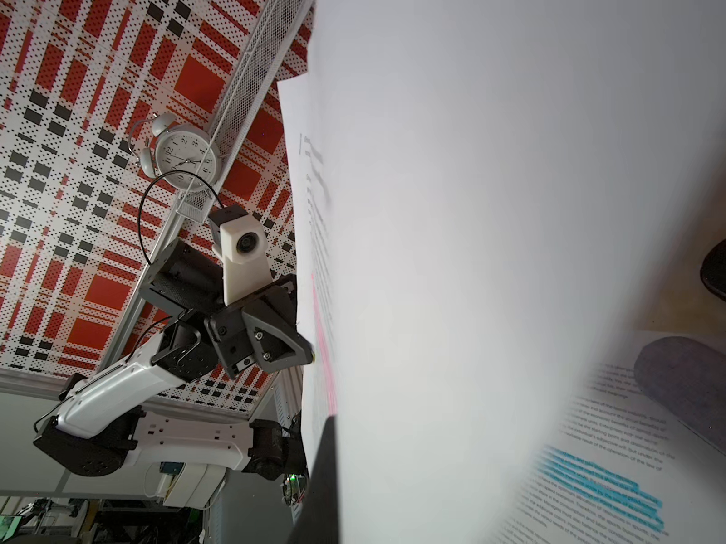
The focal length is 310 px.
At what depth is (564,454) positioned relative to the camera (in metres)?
0.35

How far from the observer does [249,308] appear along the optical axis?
269 mm

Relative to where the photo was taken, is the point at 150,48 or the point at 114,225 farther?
the point at 114,225

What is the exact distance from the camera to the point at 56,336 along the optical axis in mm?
657

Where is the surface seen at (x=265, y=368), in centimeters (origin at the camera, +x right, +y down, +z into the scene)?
(-9.4, 8.6, 28.7)

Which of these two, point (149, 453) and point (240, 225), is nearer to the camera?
point (240, 225)

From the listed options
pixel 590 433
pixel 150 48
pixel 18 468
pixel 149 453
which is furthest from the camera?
pixel 18 468

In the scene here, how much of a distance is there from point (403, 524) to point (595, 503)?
21.0 centimetres

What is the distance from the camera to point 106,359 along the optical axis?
27.25 inches

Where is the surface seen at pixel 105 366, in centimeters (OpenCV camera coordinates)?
(-62.4, 21.3, 69.7)

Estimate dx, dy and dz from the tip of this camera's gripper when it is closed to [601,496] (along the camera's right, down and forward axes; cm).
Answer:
(23.6, 15.4, 21.9)

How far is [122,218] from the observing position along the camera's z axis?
2.008ft

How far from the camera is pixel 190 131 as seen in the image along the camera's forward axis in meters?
0.53

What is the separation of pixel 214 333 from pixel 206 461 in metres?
0.38

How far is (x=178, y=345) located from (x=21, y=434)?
0.83 metres

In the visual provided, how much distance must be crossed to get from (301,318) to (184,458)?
0.43 m

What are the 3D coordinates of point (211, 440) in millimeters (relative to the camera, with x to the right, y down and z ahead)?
(-269, 277, 524)

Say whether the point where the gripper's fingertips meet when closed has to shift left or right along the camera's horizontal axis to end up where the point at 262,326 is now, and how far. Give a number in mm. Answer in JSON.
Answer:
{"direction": "left", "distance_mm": 83}

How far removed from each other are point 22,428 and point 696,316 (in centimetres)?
129.9

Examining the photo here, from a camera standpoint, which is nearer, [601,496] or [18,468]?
[601,496]

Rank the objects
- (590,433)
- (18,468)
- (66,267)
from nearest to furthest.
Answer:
(590,433)
(66,267)
(18,468)

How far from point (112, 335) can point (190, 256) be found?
1.965ft

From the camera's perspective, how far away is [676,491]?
283 mm

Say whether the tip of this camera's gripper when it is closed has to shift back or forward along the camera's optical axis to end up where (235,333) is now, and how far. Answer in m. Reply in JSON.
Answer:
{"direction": "forward", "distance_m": 0.178}

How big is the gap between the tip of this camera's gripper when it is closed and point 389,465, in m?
0.17

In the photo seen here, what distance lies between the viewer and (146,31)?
1.675 feet

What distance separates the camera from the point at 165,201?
63.0 centimetres
